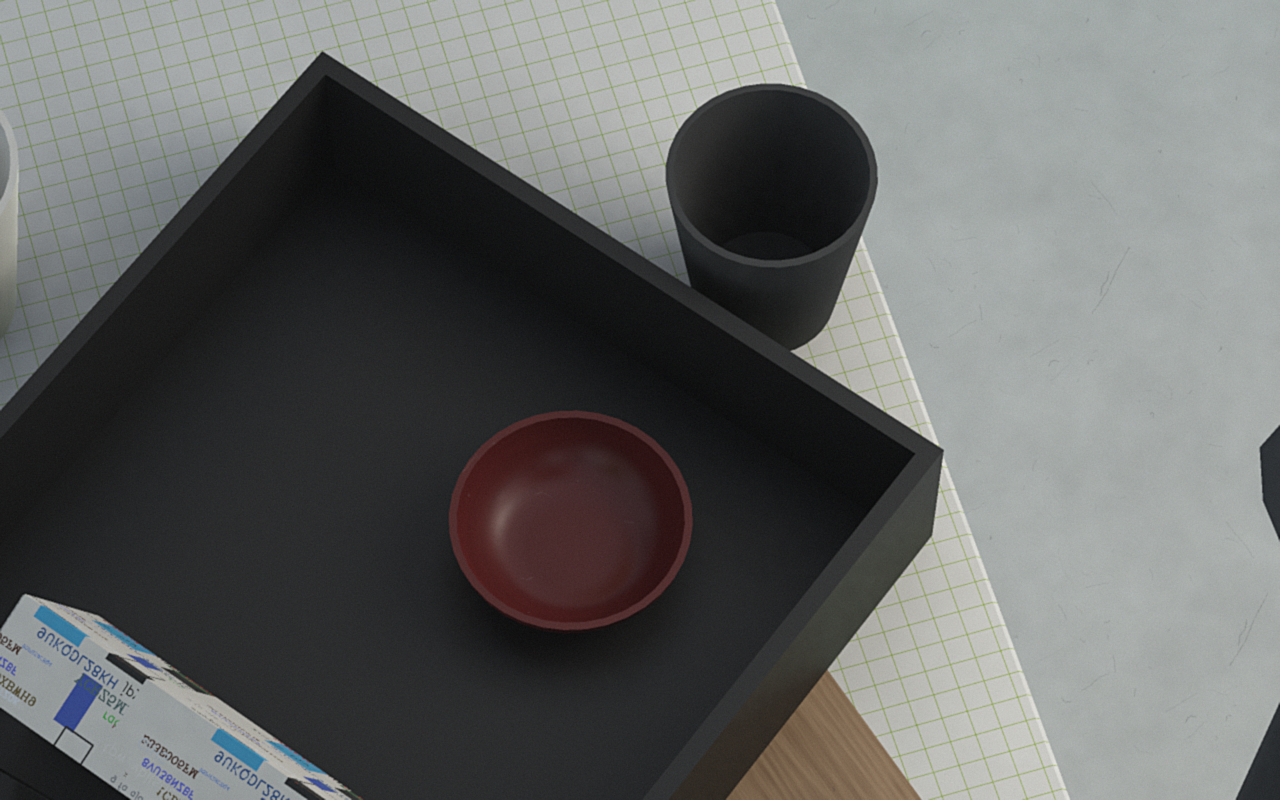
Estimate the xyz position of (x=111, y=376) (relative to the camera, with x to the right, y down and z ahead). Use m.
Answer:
(-0.208, -0.009, 1.848)

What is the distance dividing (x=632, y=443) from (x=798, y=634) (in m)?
0.131

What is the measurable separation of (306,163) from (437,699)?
23.3 cm

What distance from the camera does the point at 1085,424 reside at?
2796mm

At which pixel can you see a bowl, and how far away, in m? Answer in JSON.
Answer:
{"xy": [570, 521], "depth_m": 1.849}

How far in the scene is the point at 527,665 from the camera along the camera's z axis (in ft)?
5.986

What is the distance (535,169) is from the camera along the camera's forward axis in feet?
6.337

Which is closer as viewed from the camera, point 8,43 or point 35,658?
point 35,658

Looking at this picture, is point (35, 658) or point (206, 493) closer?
point (35, 658)

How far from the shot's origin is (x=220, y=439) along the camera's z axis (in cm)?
186.9

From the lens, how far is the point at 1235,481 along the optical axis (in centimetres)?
277.9

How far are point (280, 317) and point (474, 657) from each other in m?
0.170

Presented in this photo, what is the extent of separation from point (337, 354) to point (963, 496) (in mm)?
943

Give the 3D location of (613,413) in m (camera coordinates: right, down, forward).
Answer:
(-0.011, 0.005, 1.875)

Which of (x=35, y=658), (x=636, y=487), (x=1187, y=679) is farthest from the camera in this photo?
(x=1187, y=679)

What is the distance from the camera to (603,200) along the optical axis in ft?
6.316

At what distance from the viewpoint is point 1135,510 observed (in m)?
2.770

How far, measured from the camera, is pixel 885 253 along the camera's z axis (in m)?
2.849
